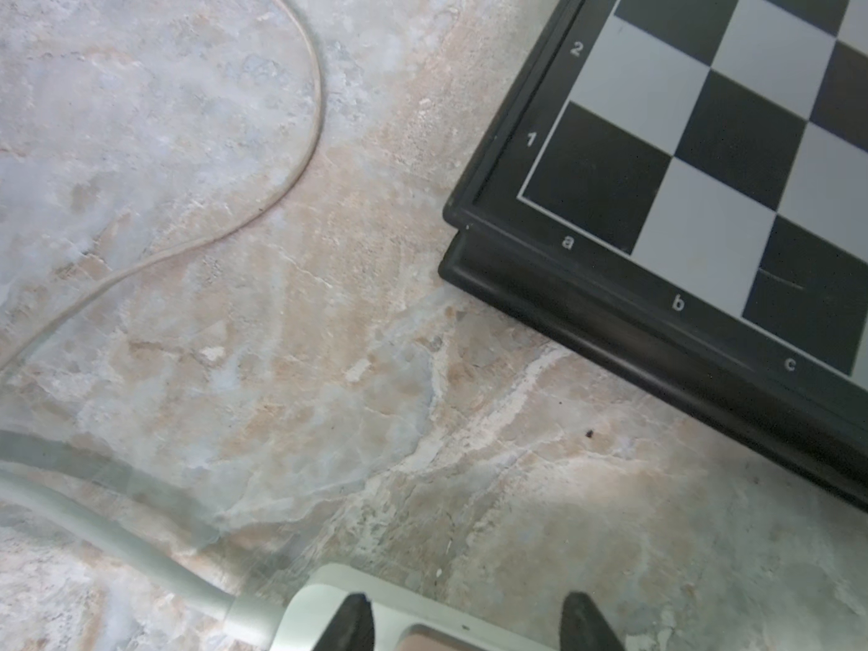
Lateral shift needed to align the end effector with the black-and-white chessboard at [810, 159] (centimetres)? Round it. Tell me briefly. 12 cm right, approximately.
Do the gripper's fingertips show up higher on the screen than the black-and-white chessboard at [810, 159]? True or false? False.
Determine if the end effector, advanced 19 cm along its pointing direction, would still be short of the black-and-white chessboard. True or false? false
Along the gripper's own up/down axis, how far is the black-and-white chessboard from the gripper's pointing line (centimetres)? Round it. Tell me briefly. Just 9 cm up.
